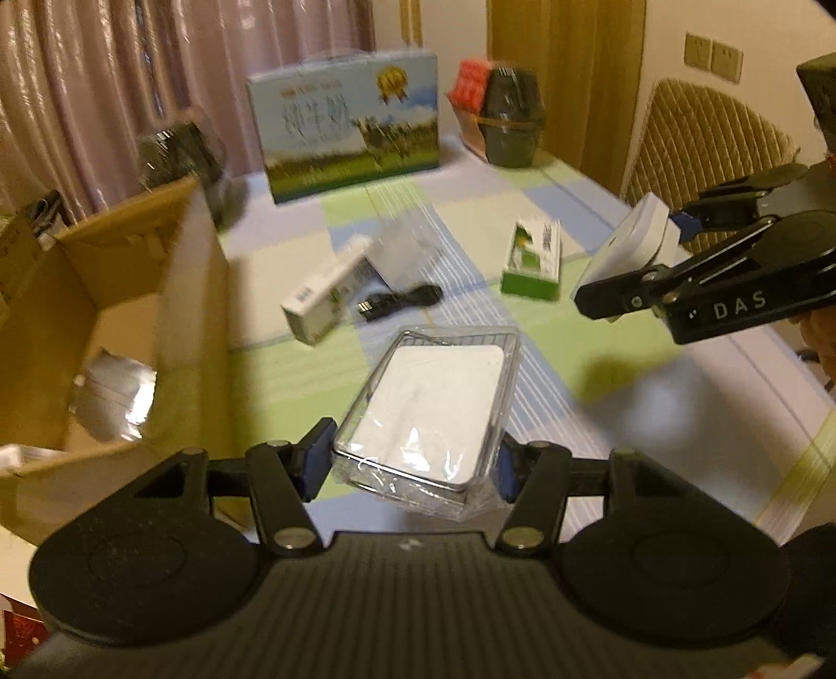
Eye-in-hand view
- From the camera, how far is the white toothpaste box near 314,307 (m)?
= 0.342
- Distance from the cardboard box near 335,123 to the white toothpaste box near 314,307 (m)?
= 0.317
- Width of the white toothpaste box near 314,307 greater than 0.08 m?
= No
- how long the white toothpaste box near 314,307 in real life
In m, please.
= 0.113
